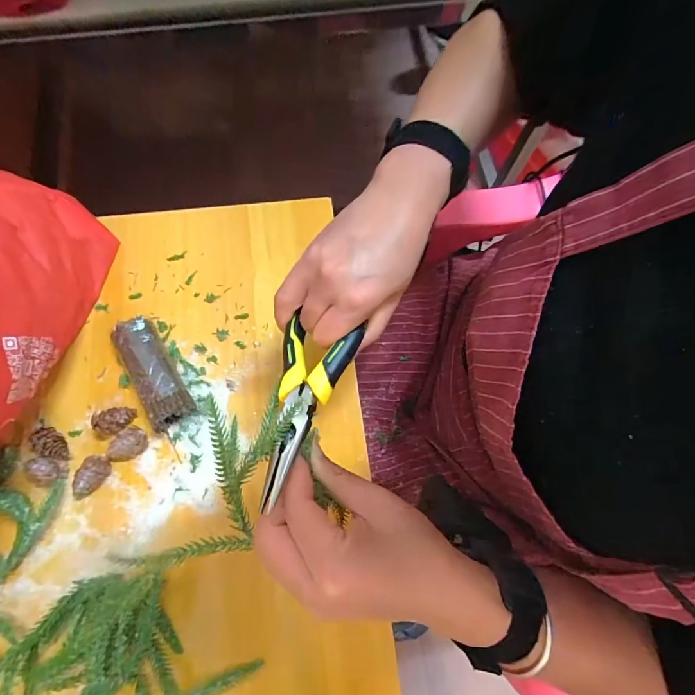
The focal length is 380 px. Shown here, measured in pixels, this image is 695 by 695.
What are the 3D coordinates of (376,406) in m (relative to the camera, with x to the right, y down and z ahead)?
(0.034, 0.069, 0.443)

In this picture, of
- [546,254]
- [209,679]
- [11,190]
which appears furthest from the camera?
[11,190]

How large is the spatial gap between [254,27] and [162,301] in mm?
360

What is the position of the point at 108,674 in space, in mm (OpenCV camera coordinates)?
(-157, 215, 249)

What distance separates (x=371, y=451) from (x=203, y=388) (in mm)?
204

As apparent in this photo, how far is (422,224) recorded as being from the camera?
240 mm

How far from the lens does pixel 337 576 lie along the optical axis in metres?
0.17

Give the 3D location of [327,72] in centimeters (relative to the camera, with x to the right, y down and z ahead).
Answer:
(-2.9, -39.0, 53.6)

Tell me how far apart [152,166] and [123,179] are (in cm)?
5.6

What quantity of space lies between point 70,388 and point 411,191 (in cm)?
35.7

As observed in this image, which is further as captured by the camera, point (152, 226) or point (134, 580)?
point (152, 226)

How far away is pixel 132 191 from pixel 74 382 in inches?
17.95

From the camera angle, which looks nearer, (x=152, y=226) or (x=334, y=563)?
(x=334, y=563)

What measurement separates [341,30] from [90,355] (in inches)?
19.30

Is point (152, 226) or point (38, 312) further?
point (152, 226)

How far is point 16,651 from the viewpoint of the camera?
27.0cm

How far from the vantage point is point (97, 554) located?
1.050ft

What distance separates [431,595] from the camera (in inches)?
7.56

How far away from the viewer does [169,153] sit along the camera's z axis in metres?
0.63

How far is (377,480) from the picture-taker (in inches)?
16.82

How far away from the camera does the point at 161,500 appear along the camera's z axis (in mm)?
332

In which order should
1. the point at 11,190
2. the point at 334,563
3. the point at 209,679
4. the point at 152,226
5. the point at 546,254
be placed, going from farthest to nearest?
the point at 152,226, the point at 11,190, the point at 209,679, the point at 546,254, the point at 334,563

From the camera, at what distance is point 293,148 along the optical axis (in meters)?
0.65
